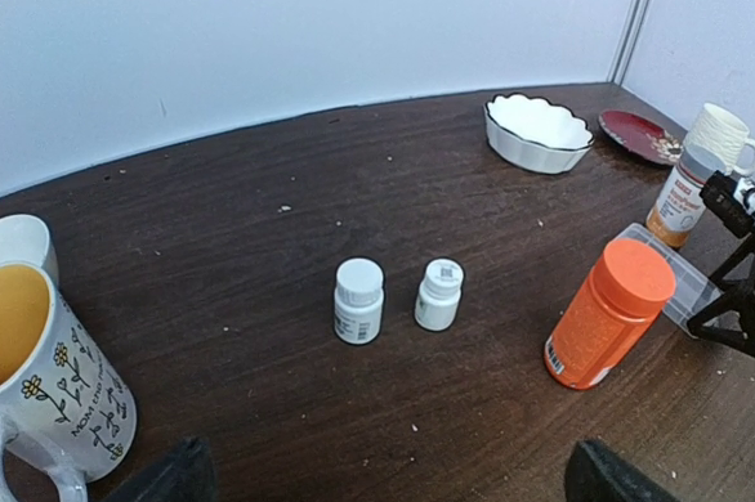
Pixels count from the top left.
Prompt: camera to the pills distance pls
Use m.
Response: 0.403 meters.

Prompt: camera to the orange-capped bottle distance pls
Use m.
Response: 0.235 meters.

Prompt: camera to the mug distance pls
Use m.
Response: 0.138 meters.

